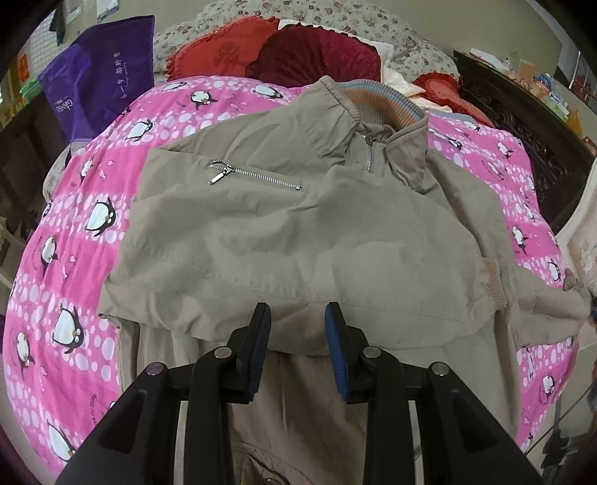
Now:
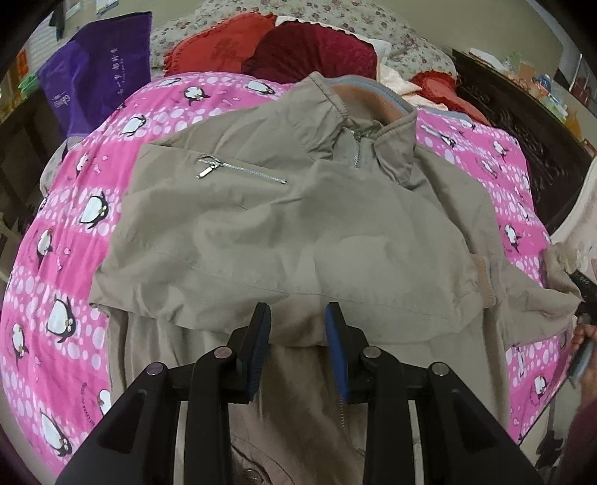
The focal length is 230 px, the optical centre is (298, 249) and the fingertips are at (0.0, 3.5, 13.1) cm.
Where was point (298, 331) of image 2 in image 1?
[319, 340]
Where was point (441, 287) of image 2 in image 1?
[454, 291]
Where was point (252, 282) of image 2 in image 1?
[271, 290]
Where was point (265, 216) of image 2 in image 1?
[281, 222]
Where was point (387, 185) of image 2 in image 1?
[401, 191]
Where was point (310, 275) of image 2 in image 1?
[329, 281]
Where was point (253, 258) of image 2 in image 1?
[271, 265]
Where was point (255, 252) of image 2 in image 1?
[272, 259]
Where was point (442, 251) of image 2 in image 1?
[455, 255]
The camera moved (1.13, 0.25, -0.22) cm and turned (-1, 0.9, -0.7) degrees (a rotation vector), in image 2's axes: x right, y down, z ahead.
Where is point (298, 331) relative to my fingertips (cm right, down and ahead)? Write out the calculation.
In image 1: (319, 340)
Lens distortion: too large to triangulate
Depth ~ 14.9 cm
Right of the camera ~ 0.0 cm
Down from the camera ~ 5.6 cm
Offset = (right, down, depth) - fingertips = (0.0, 5.6, 14.9) - (0.0, 3.5, 13.1) = (0.0, 2.1, 1.8) cm
Between the fingers? no
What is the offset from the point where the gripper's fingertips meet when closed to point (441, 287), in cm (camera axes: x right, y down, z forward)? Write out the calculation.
In image 1: (454, 291)
Lens distortion: too large to triangulate
Depth ~ 17.0 cm
Right of the camera ~ 12.4 cm
Down from the camera ~ 3.2 cm
Offset = (right, down, depth) - fingertips = (12.4, 3.2, 17.0) - (0.0, 3.5, 13.1) = (12.4, -0.3, 3.9) cm
Between the fingers? no
